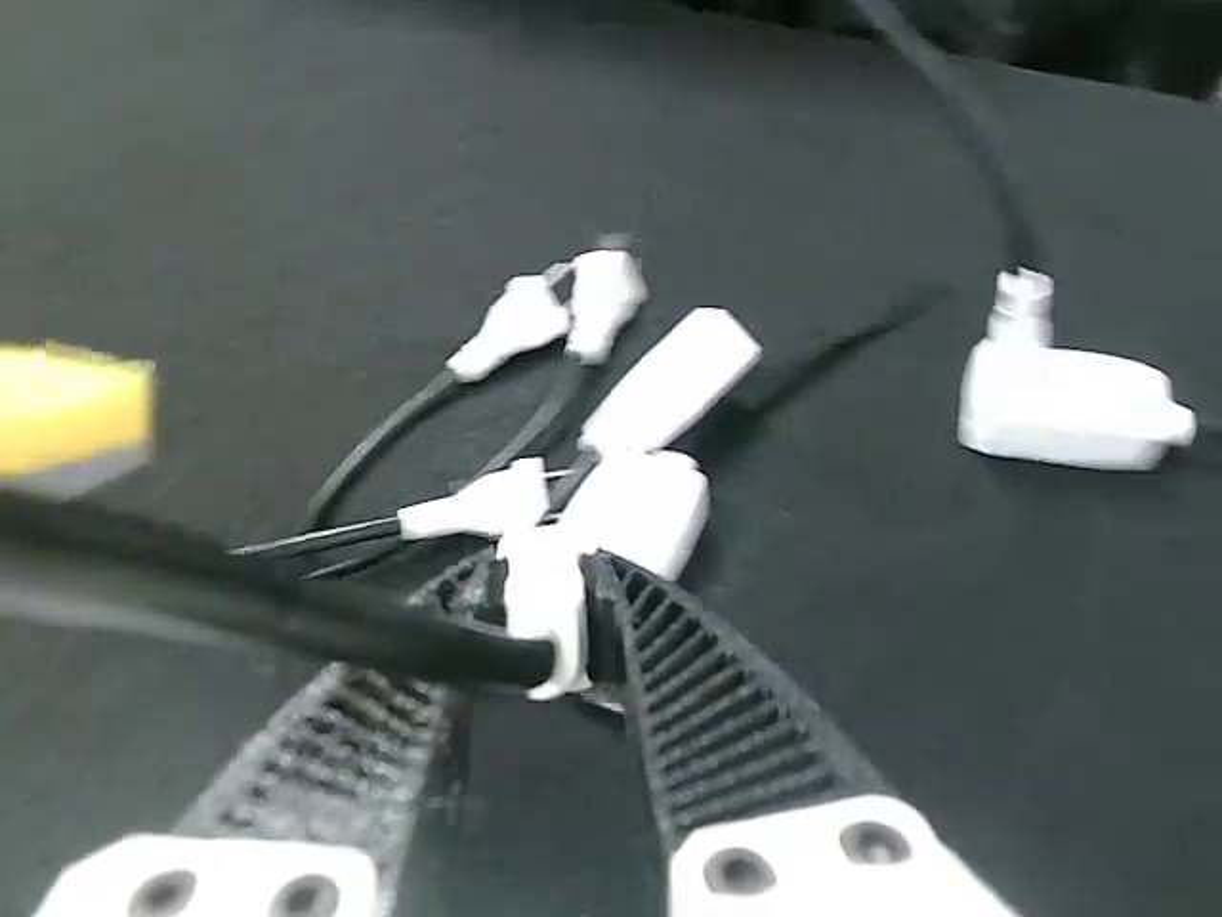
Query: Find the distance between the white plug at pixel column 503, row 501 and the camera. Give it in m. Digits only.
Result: 0.245
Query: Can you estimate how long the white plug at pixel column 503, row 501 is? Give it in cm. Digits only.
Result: 4.1
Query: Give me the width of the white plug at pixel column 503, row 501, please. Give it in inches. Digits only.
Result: 0.6
